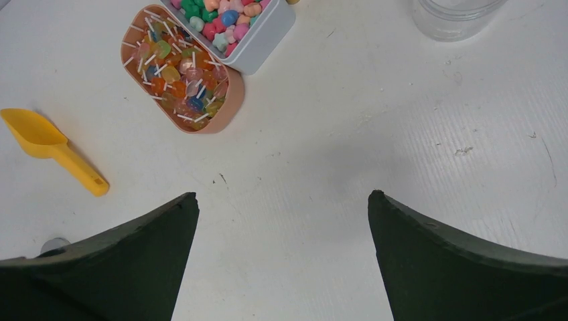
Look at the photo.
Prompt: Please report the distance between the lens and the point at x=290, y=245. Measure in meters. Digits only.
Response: 0.372

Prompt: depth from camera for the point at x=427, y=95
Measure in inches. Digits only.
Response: 12.1

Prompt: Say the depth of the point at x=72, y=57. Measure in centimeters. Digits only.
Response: 49.6

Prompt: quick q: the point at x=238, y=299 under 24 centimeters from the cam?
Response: Nope.

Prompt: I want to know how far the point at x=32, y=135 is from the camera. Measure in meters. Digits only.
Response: 0.478

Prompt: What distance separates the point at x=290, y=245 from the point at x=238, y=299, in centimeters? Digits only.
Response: 11.7

